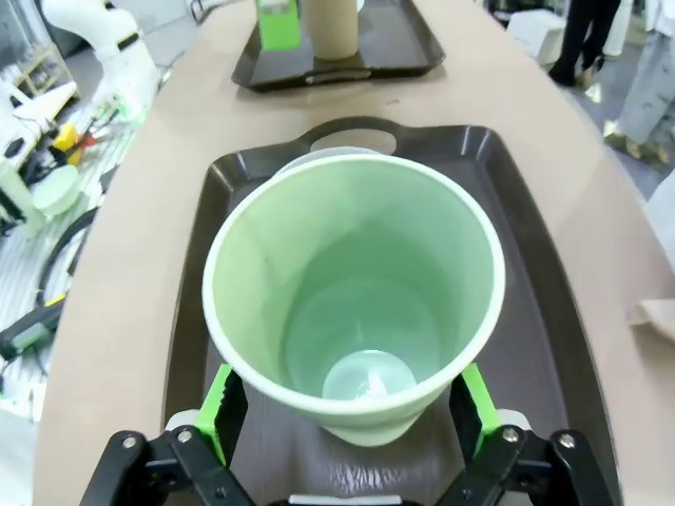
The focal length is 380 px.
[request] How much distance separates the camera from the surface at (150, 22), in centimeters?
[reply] Around 325.4 centimeters.
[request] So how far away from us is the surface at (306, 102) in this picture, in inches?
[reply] Around 17.5 inches.
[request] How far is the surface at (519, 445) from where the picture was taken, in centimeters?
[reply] Around 8.3 centimeters.
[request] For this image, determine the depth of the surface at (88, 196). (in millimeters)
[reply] Around 633 millimeters.
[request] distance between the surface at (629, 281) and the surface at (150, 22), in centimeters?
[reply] Around 463.3 centimeters.
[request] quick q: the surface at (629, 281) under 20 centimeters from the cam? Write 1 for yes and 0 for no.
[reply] 0
